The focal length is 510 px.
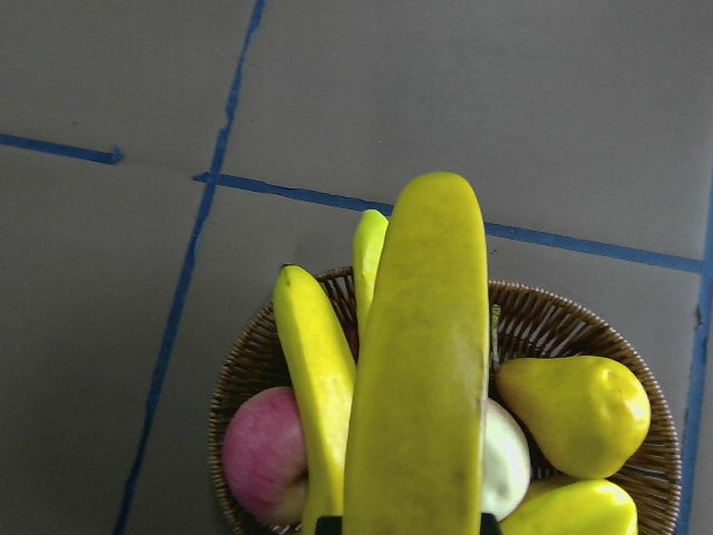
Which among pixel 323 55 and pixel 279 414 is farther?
pixel 323 55

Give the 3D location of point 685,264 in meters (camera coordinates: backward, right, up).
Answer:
(-0.393, 0.251, 0.001)

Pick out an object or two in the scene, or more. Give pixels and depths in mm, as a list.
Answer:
- basket (557, 318): 363 mm

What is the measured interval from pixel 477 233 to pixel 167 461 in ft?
1.193

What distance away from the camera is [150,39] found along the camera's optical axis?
47.5 cm

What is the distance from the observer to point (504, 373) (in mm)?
355

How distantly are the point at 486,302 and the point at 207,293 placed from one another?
33.9 cm

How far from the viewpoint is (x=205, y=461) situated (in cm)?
40.4

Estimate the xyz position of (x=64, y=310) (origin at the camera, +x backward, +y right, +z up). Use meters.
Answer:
(-0.438, -0.250, -0.038)

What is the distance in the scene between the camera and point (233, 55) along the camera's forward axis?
464mm

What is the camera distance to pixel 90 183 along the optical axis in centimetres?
45.6

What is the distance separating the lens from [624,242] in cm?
40.1

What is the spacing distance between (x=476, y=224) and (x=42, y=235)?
0.439 metres

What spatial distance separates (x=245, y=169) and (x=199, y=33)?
141mm

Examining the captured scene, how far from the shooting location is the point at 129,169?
0.454m

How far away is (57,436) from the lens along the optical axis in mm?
420

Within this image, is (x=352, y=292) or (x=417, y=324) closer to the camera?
(x=417, y=324)
